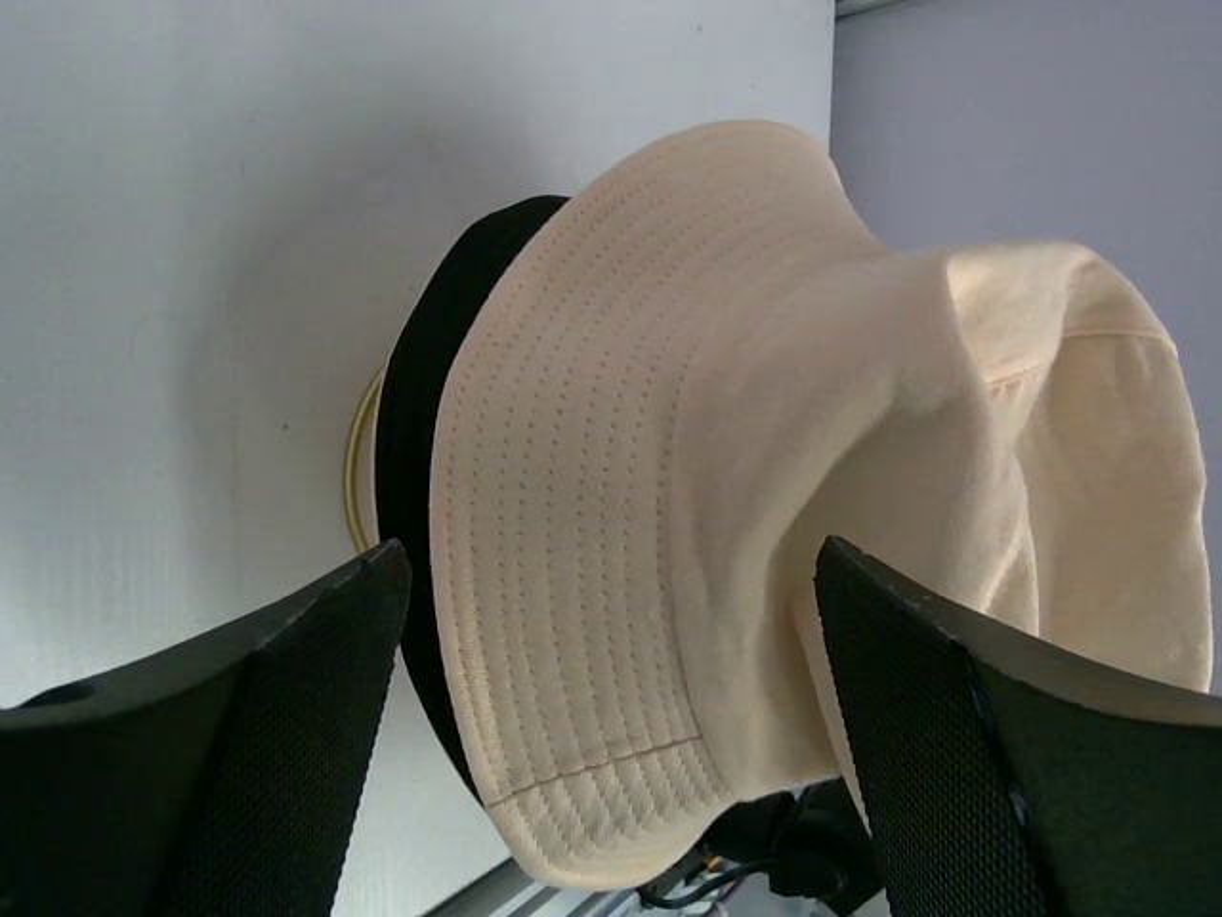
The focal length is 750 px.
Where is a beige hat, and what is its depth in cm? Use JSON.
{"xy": [701, 383], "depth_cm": 18.5}
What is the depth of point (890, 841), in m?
0.110
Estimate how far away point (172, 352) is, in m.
0.249
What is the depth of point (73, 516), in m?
0.227
